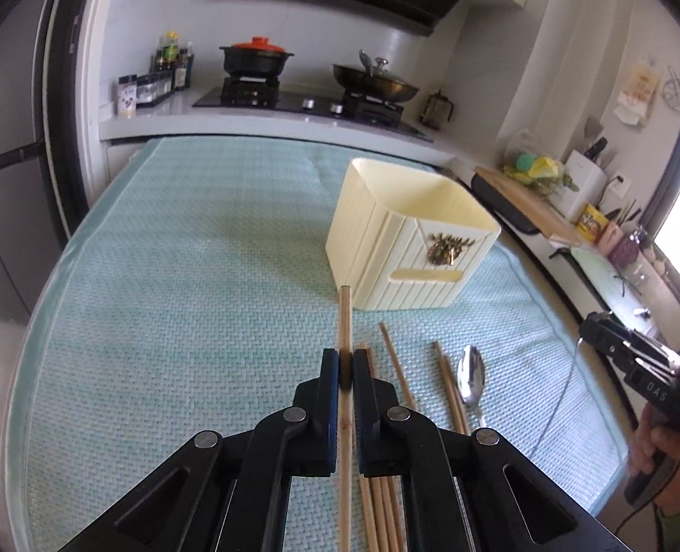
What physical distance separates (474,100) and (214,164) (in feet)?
3.43

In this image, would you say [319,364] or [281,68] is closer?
[319,364]

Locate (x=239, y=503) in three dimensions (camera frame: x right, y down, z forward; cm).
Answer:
(-2.0, 4.4, 4.0)

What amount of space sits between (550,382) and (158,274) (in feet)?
1.70

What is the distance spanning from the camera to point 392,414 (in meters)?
0.07

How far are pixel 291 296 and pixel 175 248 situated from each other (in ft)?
0.52

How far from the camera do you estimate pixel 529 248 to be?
55.5 centimetres

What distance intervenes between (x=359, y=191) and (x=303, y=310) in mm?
135

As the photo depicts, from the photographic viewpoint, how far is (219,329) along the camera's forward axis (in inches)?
9.91

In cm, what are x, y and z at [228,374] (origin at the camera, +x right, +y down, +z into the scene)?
(-9.5, 8.4, 22.3)

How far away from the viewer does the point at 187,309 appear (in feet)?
0.84

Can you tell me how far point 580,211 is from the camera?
0.75 m

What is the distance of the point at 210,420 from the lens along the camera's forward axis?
18.9cm

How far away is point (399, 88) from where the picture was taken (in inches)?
30.75

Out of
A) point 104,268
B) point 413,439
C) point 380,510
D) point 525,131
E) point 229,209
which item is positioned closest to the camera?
point 413,439

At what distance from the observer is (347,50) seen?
3.108ft

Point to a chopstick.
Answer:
[344,320]

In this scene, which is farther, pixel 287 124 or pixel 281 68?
pixel 281 68
